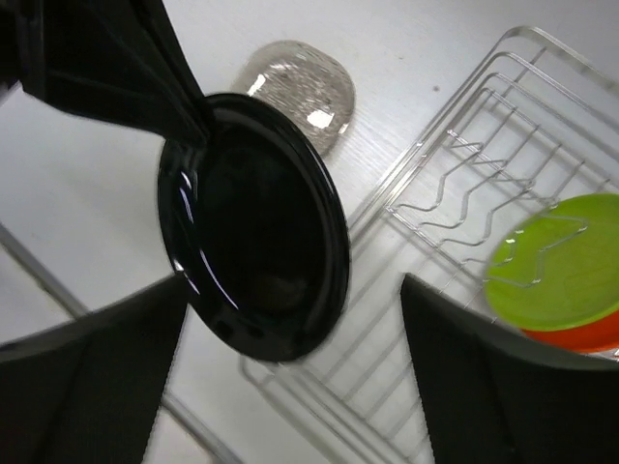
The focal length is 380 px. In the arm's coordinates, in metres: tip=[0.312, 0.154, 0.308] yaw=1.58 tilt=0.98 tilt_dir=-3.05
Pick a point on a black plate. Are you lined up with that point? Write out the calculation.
Black plate: at (252, 219)
Where the gripper would land if lowered vertically: (307, 278)
Error right in the picture ~ -0.035 m
Error up in the picture ~ 0.032 m
Picture right, in the arm's axes = (cos(yaw), sin(yaw)) = (cos(1.58), sin(1.58)) = (-0.009, 1.000)
Picture up, in the arm's axes = (-sin(yaw), cos(yaw)) = (-1.000, -0.009)
Move = error right * picture right + error up * picture up = -0.035 * (-0.009, 1.000) + 0.032 * (-1.000, -0.009) = (-0.032, -0.035) m
Target = tip + move = (0.312, 0.154) + (-0.032, -0.035) = (0.280, 0.119) m
Length of the move = sqrt((-0.032)**2 + (-0.035)**2) = 0.047 m
Lined up (within 0.02 m)? 0.047 >= 0.02, so no
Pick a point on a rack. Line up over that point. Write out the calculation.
Rack: at (523, 140)
Where the gripper would land if lowered vertically: (307, 278)
Error right in the picture ~ 0.210 m
Error up in the picture ~ 0.151 m
Picture right, in the arm's axes = (cos(yaw), sin(yaw)) = (cos(1.58), sin(1.58)) = (-0.009, 1.000)
Picture up, in the arm's axes = (-sin(yaw), cos(yaw)) = (-1.000, -0.009)
Move = error right * picture right + error up * picture up = 0.210 * (-0.009, 1.000) + 0.151 * (-1.000, -0.009) = (-0.153, 0.209) m
Target = tip + move = (0.312, 0.154) + (-0.153, 0.209) = (0.159, 0.363) m
Length of the move = sqrt((-0.153)**2 + 0.209**2) = 0.259 m
Lined up already (within 0.02 m)? 0.259 >= 0.02, so no
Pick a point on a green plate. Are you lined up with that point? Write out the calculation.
Green plate: at (564, 250)
Where the gripper would land if lowered vertically: (307, 278)
Error right in the picture ~ 0.213 m
Error up in the picture ~ 0.024 m
Picture right, in the arm's axes = (cos(yaw), sin(yaw)) = (cos(1.58), sin(1.58)) = (-0.009, 1.000)
Picture up, in the arm's axes = (-sin(yaw), cos(yaw)) = (-1.000, -0.009)
Move = error right * picture right + error up * picture up = 0.213 * (-0.009, 1.000) + 0.024 * (-1.000, -0.009) = (-0.026, 0.213) m
Target = tip + move = (0.312, 0.154) + (-0.026, 0.213) = (0.286, 0.367) m
Length of the move = sqrt((-0.026)**2 + 0.213**2) = 0.215 m
Lined up (within 0.02 m)? 0.215 >= 0.02, so no
